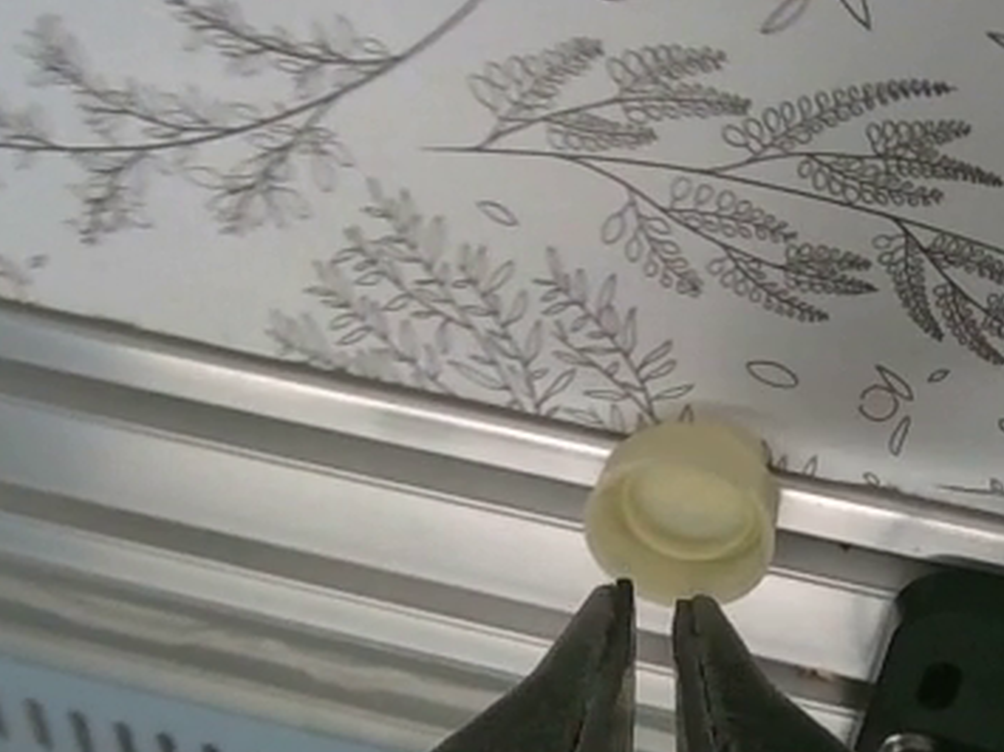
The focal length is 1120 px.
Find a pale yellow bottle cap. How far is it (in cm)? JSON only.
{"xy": [680, 515], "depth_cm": 18.7}
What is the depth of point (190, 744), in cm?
25.2
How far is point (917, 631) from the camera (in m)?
0.186
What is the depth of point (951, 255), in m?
0.153
